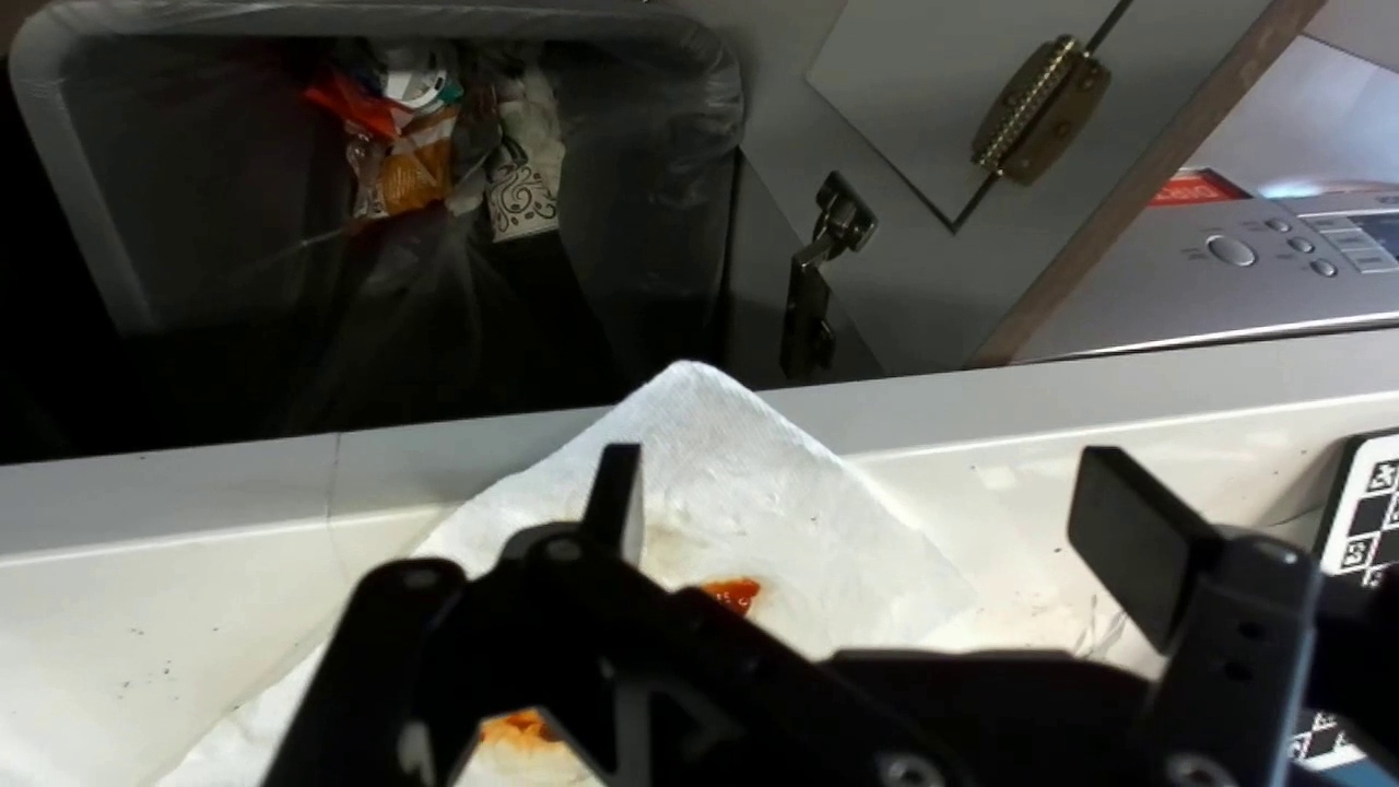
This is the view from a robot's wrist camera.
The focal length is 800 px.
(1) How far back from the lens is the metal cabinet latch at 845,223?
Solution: About 40.5cm.
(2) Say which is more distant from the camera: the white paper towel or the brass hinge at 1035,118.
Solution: The brass hinge.
